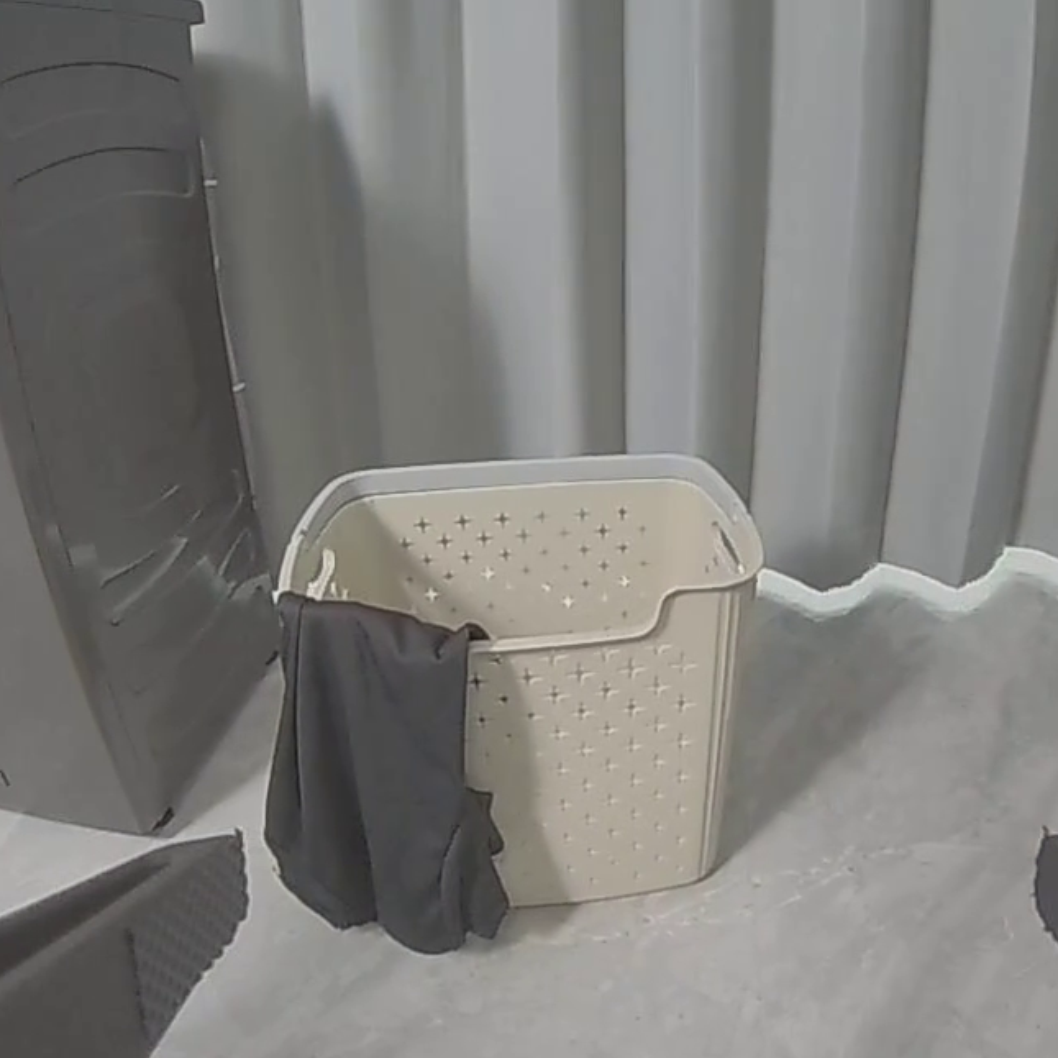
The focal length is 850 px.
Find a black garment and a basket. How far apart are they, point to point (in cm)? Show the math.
Black garment: pixel (384, 834), depth: about 60.7 cm
Basket: pixel (604, 571), depth: about 88.3 cm
Difference across the image: about 23.1 cm
Depth difference = 88.3 - 60.7 = 27.6 cm
Straight-line distance = sqrt(difference across the image^2 + depth difference^2) = sqrt(23.1^2 + 27.6^2) = 36.0 cm
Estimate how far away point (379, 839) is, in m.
0.609
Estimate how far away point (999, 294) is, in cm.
106.7
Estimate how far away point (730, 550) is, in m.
0.759
